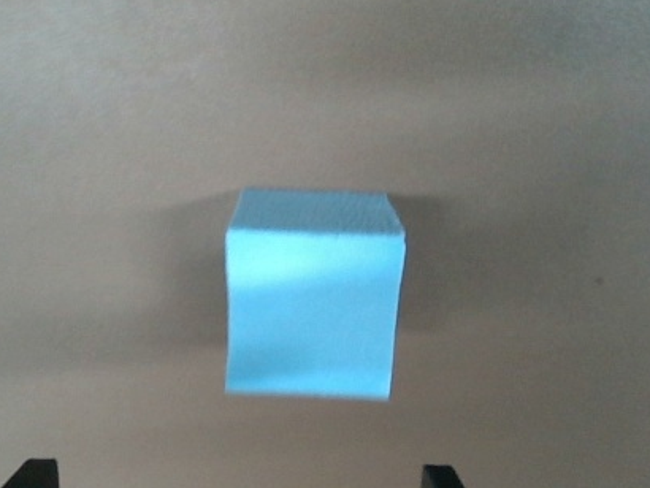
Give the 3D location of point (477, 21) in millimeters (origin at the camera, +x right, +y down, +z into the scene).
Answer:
(56, -82, 233)

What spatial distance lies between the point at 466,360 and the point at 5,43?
230 millimetres

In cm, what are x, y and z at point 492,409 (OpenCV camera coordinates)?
(7.6, 7.6, 28.4)

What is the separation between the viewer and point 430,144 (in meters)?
0.25

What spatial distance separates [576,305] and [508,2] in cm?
12.7

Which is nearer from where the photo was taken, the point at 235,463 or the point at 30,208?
the point at 30,208

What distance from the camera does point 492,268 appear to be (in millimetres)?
263

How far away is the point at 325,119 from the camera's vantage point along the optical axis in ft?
0.79

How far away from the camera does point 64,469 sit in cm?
28.5

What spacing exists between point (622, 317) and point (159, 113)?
213 millimetres

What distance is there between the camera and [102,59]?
0.23m

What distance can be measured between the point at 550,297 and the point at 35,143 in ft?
0.73

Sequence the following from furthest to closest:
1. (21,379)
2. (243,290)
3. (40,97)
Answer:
(21,379) → (40,97) → (243,290)

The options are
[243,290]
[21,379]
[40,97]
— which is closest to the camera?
[243,290]

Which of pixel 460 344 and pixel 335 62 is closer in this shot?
pixel 335 62

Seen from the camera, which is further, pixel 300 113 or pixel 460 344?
pixel 460 344

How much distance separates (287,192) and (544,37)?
0.366ft

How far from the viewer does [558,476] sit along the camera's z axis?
297 millimetres

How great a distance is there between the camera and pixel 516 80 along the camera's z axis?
0.789ft

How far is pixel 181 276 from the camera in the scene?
0.26 meters

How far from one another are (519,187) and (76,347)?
0.20 metres

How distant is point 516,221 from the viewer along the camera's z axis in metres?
0.26

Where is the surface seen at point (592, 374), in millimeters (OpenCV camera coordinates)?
(119, 59, 281)
